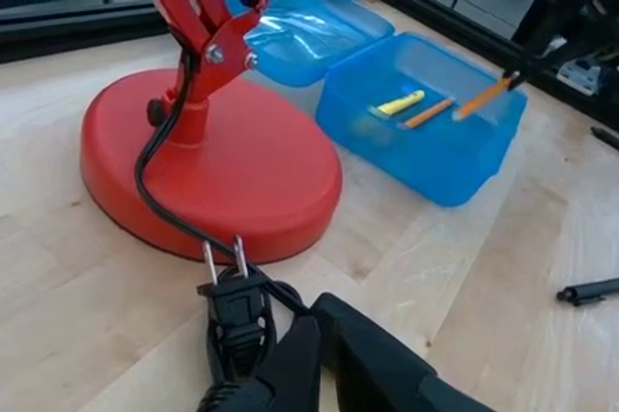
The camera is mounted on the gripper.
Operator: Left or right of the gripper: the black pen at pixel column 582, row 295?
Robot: right
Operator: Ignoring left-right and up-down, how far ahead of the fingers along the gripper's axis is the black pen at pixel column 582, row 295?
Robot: 16 centimetres
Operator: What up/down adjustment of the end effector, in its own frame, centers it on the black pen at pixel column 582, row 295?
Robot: 7 centimetres down
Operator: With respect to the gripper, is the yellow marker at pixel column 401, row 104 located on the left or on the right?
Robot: right
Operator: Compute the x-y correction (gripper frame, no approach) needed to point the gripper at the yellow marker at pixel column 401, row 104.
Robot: 10 centimetres to the right and 4 centimetres up
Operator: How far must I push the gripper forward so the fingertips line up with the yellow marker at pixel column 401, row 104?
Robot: 32 centimetres
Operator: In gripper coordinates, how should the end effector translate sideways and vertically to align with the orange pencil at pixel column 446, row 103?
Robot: 15 centimetres to the right and 4 centimetres up
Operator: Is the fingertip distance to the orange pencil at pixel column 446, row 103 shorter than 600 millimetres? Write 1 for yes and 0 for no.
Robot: 1
